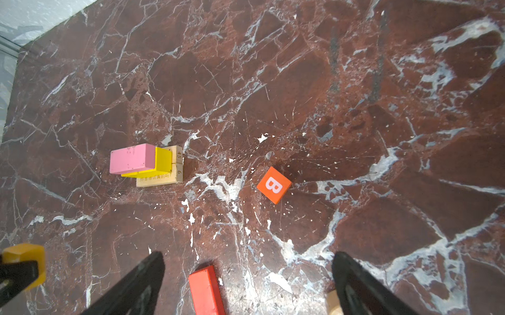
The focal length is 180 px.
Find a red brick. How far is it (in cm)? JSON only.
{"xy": [206, 292], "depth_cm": 21.0}
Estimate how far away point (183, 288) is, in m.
0.236
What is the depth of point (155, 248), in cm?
26.0
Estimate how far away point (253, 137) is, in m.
0.238
